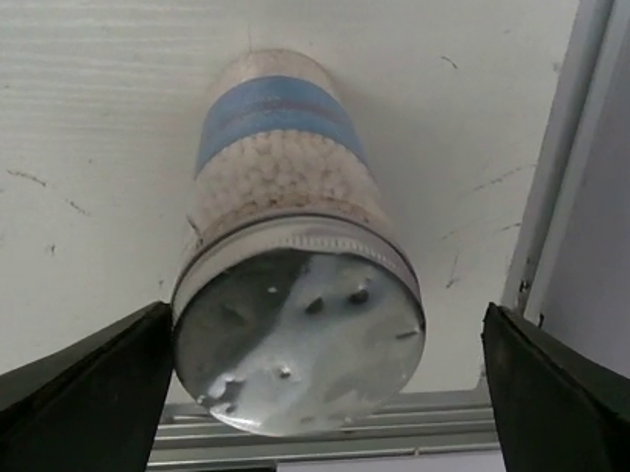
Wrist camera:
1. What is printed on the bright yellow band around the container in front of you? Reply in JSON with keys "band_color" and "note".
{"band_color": "blue", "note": "The band around the container is blue, not bright yellow, and no print can be read on it."}
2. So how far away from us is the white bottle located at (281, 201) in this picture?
14.0 centimetres
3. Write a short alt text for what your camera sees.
A container with a shiny, dented metal lid sits on a scuffed white surface between two dark gripper fingers.
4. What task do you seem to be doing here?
Probably picking up or placing a lidded container
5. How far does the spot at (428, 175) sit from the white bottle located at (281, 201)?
15.5 centimetres
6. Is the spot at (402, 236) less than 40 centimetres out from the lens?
Yes
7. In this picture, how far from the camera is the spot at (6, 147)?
25.6 centimetres
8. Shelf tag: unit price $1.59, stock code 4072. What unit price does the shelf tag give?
$1.59
